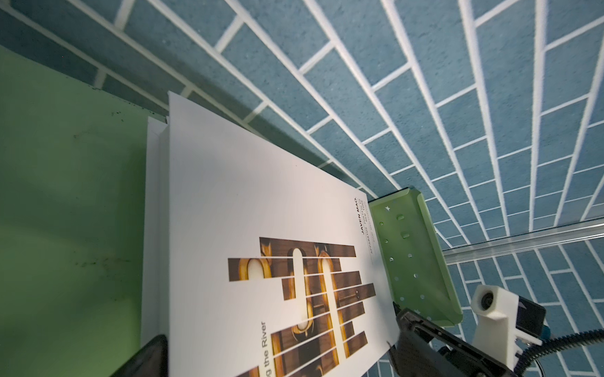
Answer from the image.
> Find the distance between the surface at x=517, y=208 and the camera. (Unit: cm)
The surface at x=517, y=208 sits about 49.3 cm away.
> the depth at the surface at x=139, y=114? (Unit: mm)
Somewhere near 147 mm.
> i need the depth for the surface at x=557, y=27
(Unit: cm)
Maybe 21.3 cm.
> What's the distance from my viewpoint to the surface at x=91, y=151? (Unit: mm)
Close to 119 mm.
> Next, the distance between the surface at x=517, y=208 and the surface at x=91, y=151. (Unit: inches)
Roughly 25.9 in.
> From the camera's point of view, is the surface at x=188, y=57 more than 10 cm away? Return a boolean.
True
